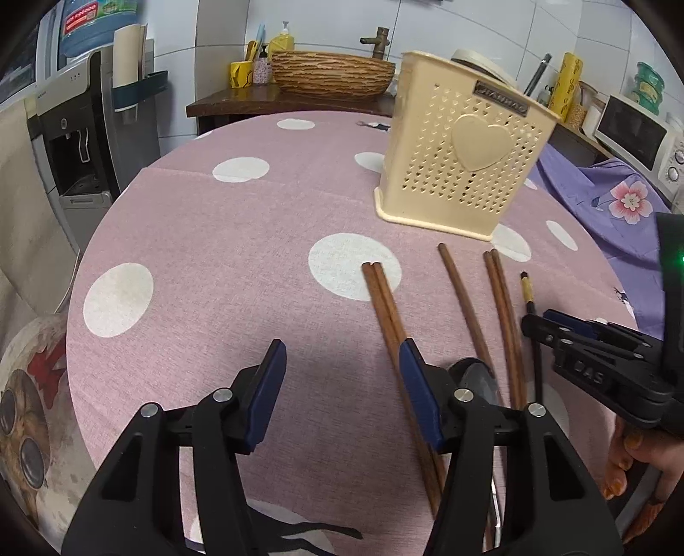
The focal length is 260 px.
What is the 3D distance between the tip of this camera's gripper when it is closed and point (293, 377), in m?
0.03

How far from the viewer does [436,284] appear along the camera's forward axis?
19.6 cm

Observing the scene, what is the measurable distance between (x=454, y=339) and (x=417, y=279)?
55 millimetres

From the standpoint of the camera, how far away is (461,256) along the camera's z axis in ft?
0.73

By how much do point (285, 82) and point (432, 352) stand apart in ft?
2.50

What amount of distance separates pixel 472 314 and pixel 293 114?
0.50m

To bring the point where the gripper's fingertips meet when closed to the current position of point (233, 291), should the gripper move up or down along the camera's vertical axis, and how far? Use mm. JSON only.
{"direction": "up", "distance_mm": 25}

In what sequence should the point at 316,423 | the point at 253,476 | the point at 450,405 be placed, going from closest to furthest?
the point at 450,405
the point at 253,476
the point at 316,423

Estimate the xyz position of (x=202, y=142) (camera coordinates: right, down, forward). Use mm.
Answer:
(-215, -207, 328)

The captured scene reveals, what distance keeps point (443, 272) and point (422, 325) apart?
6.0 centimetres

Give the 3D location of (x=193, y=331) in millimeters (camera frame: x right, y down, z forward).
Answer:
(-91, 34, 140)

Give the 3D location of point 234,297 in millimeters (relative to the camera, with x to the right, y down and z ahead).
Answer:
(-70, 14, 162)

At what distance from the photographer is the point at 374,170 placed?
1.021 feet

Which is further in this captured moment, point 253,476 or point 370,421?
point 370,421

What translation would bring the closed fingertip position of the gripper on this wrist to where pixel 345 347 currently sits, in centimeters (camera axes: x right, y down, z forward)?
(0.2, 0.7, 2.1)

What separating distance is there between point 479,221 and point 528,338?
0.12m

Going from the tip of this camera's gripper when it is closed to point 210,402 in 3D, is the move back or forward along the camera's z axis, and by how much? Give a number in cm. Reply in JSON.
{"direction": "back", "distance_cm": 6.0}

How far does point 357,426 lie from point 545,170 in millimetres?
799

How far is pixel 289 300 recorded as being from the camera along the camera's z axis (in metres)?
0.17

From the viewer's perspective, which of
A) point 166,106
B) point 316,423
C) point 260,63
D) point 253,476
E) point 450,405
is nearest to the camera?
point 450,405

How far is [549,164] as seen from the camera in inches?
21.26

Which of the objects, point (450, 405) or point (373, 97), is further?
point (373, 97)

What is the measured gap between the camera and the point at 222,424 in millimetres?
64

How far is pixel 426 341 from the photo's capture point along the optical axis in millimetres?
160

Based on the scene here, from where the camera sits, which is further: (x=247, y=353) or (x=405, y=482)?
(x=247, y=353)

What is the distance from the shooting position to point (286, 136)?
365 mm

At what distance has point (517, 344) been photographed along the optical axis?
16.0 centimetres
